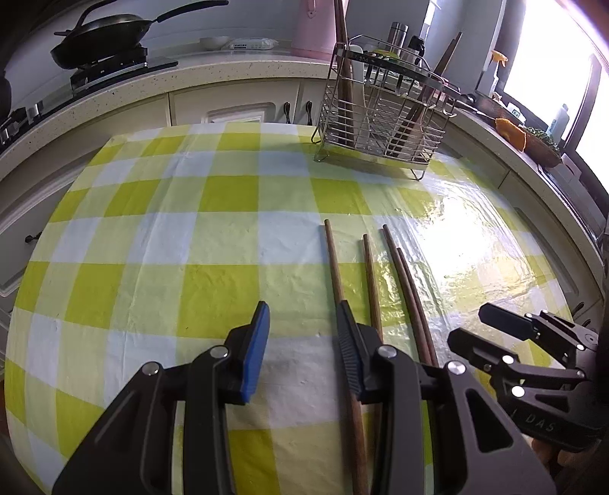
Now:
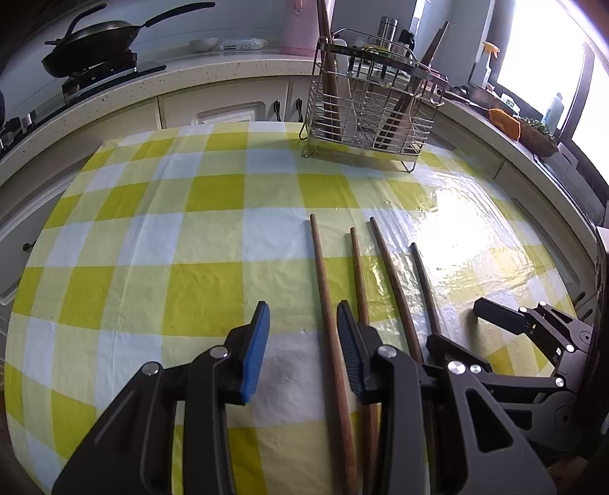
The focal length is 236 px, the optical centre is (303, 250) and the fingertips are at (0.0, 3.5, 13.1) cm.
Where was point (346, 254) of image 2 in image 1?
[360, 260]
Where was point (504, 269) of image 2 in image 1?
[507, 278]
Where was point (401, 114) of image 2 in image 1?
[413, 123]
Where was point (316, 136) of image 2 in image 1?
[329, 141]
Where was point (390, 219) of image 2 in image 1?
[400, 226]
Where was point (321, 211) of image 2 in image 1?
[334, 216]
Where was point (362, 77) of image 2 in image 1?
[377, 84]
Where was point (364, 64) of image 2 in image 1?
[380, 71]
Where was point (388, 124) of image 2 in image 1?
[399, 132]
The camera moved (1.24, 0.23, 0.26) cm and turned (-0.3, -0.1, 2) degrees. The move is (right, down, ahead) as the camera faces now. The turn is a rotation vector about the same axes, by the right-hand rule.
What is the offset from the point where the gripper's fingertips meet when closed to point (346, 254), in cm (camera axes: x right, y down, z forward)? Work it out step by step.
In image 1: (360, 260)
Lens distortion: small
Corrected for the turn = (360, 260) rotated by (0.3, 0.1, -2) degrees = (361, 257)
Shift in x = 361 - 346 = 15 px
Pixels from centre = 361 - 303 = 58 px
Depth = (focal length · move right - pixels from centre · move ahead) / shift = (236 · 1.24 - 58 · 0.26) / 15 = (292.64 - 15.08) / 15 = 277.56 / 15 = 18.5 cm
Right of the camera = (x - centre x) · depth / focal length = (346 - 303) · 18.5 / 236 = 3.4 cm
Down from the camera = (y - centre y) · depth / focal length = (254 - 250) · 18.5 / 236 = 0.3 cm
From the fingertips = (right, down, depth) - fingertips = (3.4, 0.3, 18.5) - (0.0, 3.5, 13.1) = (3.4, -3.2, 5.4) cm
Would closing now pinch that exact spot? no
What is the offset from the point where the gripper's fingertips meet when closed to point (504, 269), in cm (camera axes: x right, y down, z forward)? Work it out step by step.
In image 1: (507, 278)
Lens distortion: too large to triangulate
Depth by eye ≈ 21.2 cm
Right of the camera ≈ 25.1 cm
Down from the camera ≈ 2.4 cm
From the fingertips = (right, down, depth) - fingertips = (25.1, 2.4, 21.2) - (0.0, 3.5, 13.1) = (25.1, -1.1, 8.1) cm
Would closing now pinch that exact spot? no
